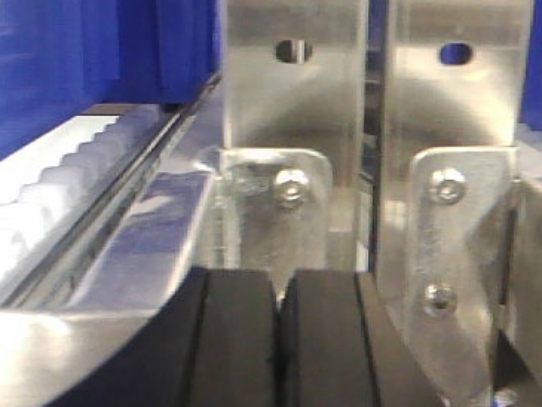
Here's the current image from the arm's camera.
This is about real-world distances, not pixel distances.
Tell me the distance between the point at (379, 61) and the point at (425, 52). Use a full sentence.
=> The distance from the point at (379, 61) to the point at (425, 52) is 0.023 m.
Give me the direct distance from the point at (511, 192) to the point at (156, 274). Use a full sentence.
=> From the point at (511, 192) to the point at (156, 274) it is 0.143 m.
Find the difference in distance from the camera, the point at (49, 204) versus the point at (156, 274). Use a full sentence.
=> Taking the point at (156, 274) as the reference, the point at (49, 204) is farther away by 0.224 m.
From the camera's viewpoint, is the point at (27, 5) closer in than the point at (379, 61)?
=> no
How far do you reckon the point at (27, 5) is from the point at (456, 60)? Use a full sentence.
=> distance from the point at (27, 5) to the point at (456, 60) is roughly 0.253 m
